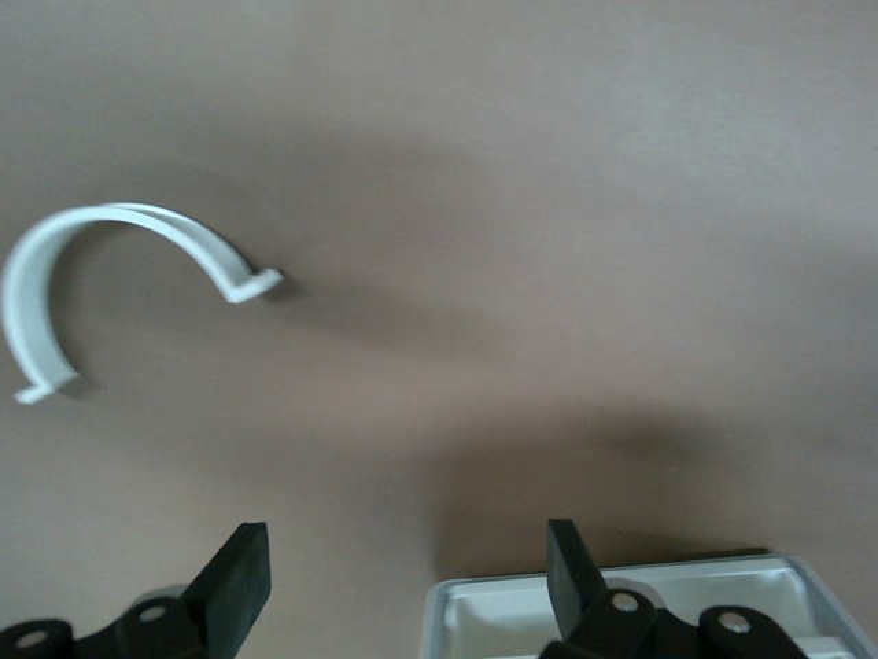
> Could you tell me the side and height adjustment to line the gripper up with the white tray located at <734, 584>?
Move 222 mm to the right and 137 mm down.
> What's the approach-axis offset to the white tray located at <734, 584> from the fingertips?
Around 208 mm to go.
